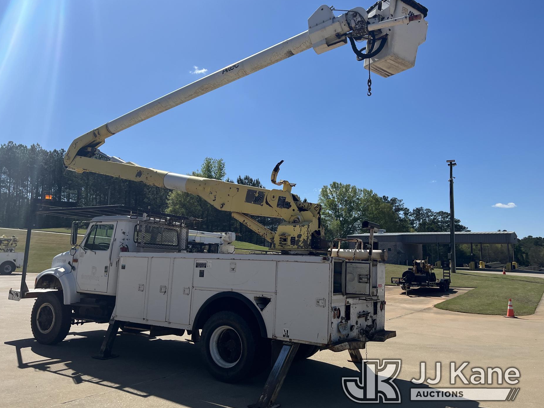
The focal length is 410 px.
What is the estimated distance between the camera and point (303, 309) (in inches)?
227

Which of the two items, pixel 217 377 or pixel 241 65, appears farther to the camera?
pixel 241 65

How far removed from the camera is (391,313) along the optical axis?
1635 centimetres

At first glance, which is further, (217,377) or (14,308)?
(14,308)

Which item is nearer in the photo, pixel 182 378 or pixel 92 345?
pixel 182 378

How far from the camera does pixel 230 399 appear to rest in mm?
5727

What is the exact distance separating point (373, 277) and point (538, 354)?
17.6 feet

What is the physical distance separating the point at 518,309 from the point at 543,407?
1361cm

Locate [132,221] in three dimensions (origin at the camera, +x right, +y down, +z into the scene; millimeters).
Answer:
(-3026, 384, 8759)

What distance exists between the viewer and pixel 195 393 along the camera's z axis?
591cm

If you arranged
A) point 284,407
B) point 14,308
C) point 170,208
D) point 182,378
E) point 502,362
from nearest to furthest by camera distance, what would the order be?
point 284,407 → point 182,378 → point 502,362 → point 14,308 → point 170,208

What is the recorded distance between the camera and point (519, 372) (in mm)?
7668

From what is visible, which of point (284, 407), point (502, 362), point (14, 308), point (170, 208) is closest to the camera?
point (284, 407)

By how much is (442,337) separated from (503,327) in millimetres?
3619

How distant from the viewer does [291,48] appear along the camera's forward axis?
8454 mm

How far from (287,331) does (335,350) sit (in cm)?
73

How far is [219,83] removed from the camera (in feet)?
31.3

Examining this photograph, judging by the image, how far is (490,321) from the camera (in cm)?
1462

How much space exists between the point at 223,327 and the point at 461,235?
53.2m

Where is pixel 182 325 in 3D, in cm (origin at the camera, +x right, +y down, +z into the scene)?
(-158, 214, 706)

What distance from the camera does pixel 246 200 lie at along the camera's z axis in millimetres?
9203

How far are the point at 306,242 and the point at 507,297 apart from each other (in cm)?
1701

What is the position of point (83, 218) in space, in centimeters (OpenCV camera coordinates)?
(-488, 38, 1038)
